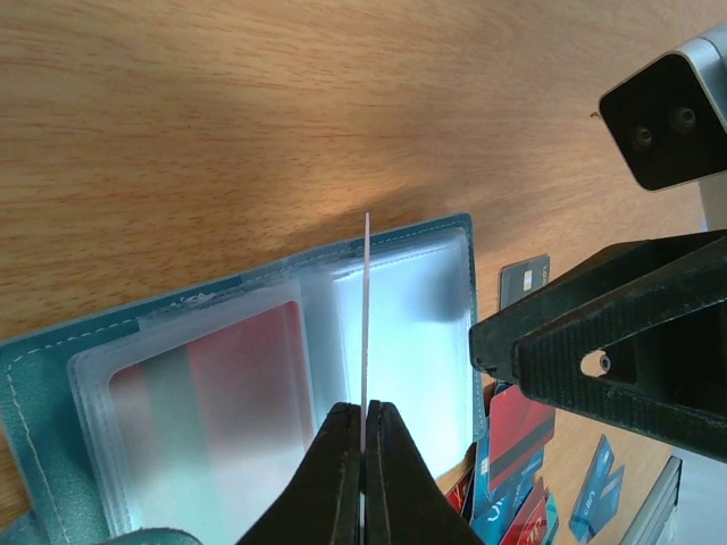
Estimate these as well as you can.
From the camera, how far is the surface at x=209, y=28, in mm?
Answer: Around 114 millimeters
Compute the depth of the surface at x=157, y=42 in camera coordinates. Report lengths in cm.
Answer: Around 10.6 centimeters
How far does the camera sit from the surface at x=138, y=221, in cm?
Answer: Around 10.9 centimeters
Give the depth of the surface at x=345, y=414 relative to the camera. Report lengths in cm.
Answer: Around 8.6 centimeters
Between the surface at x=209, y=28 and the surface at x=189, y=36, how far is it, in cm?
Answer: Around 0.6 centimeters
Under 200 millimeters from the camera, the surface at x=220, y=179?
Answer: Yes
